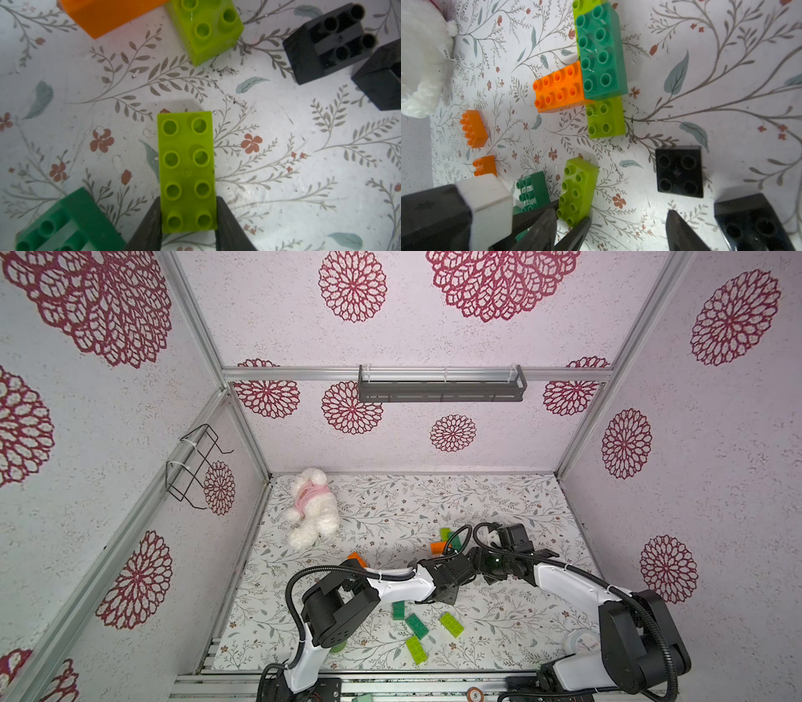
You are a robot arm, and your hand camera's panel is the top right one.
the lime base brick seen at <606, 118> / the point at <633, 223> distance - 102 mm
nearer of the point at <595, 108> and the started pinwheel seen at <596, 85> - the started pinwheel seen at <596, 85>
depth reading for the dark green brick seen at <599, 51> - 128 mm
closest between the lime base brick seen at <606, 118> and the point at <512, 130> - the lime base brick seen at <606, 118>
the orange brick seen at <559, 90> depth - 156 mm
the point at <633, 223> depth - 160 mm
